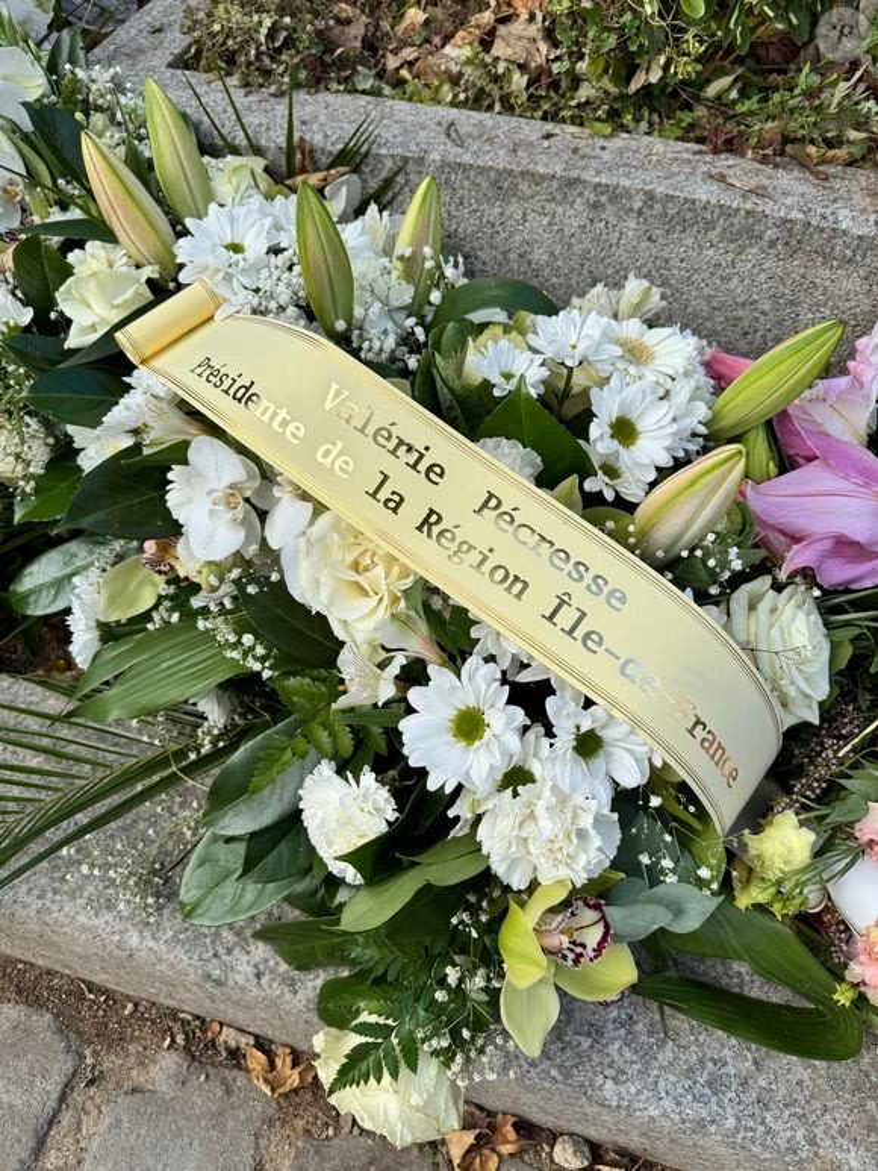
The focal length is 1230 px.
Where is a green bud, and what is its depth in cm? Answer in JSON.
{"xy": [324, 264], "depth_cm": 65.2}
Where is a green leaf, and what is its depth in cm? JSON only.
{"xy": [774, 967], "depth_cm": 65.4}
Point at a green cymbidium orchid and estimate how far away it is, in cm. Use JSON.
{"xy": [550, 971], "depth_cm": 62.6}
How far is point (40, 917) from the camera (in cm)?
76.2
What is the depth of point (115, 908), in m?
0.755
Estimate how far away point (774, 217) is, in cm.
75.9
